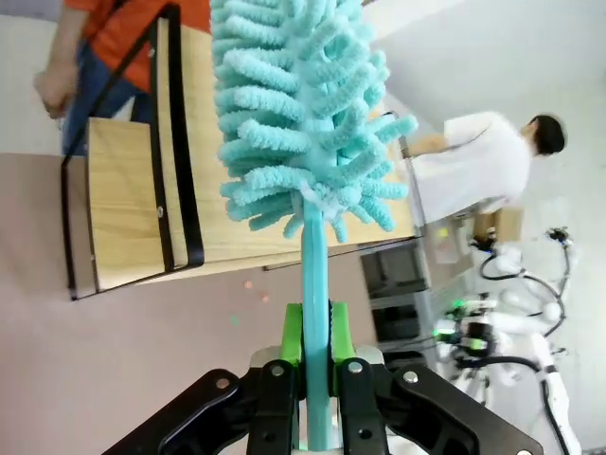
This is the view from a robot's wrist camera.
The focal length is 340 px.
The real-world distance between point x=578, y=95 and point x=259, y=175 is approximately 3.967 m.
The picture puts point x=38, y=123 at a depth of 1.054 m.
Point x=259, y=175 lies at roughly 0.109 m from the camera.
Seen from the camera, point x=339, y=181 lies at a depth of 0.116 m.
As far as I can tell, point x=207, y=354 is 0.558 m from the camera.
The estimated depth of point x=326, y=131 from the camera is 0.118 m.
